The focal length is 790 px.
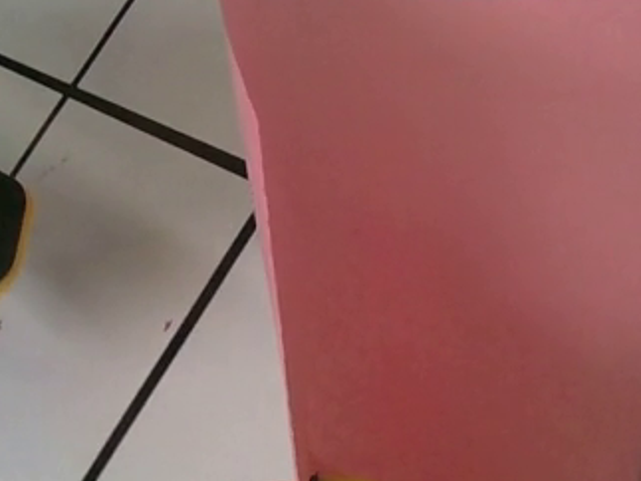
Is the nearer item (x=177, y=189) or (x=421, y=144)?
(x=421, y=144)

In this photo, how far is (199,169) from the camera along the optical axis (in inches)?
7.45

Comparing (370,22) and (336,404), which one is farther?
(370,22)

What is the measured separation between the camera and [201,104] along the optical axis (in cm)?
20.0

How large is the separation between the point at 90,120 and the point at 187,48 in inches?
1.44

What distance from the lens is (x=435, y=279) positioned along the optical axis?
0.14 metres

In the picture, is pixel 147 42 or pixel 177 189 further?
pixel 147 42

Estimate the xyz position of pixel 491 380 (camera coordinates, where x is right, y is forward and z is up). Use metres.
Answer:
(0.027, 0.125, -0.022)

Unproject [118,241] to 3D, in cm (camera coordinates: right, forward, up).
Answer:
(-5.1, 19.4, 0.0)

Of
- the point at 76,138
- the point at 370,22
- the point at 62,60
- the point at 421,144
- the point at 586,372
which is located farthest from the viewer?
the point at 62,60

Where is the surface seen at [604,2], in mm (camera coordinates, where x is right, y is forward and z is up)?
(52, 146, 44)

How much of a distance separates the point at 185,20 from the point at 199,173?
0.06 metres

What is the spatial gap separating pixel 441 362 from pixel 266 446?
0.04m

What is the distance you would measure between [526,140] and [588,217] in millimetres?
19

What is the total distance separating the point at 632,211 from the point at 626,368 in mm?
26

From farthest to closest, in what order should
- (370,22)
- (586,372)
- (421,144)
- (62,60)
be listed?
(62,60), (370,22), (421,144), (586,372)

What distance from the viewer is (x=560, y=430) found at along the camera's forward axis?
117 millimetres

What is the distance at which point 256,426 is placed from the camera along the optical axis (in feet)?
0.48

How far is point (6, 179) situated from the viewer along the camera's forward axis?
111mm

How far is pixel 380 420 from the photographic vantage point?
0.13 metres

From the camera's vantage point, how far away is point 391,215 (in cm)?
14.6

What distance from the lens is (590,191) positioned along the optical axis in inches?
5.11
